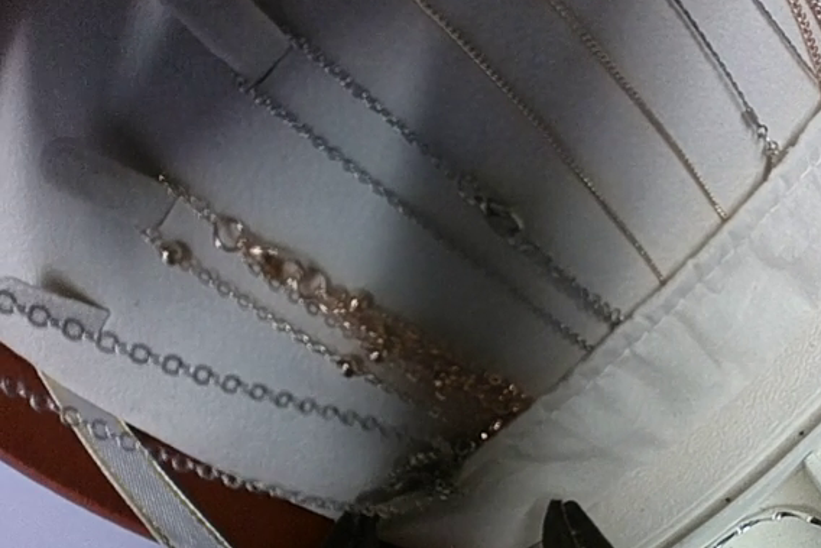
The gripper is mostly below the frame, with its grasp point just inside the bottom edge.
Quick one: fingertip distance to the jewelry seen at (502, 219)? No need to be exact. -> 6 cm
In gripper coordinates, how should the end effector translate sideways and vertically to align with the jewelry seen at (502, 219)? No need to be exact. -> right: 1 cm, up: 6 cm
